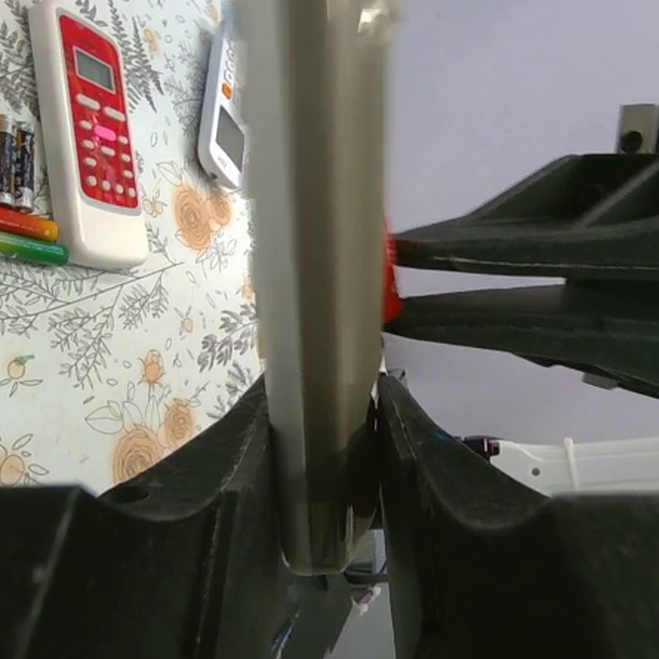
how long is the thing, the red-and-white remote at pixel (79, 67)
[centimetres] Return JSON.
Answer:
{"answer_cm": 13.2}
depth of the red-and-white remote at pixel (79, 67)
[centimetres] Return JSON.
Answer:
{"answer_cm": 29.2}
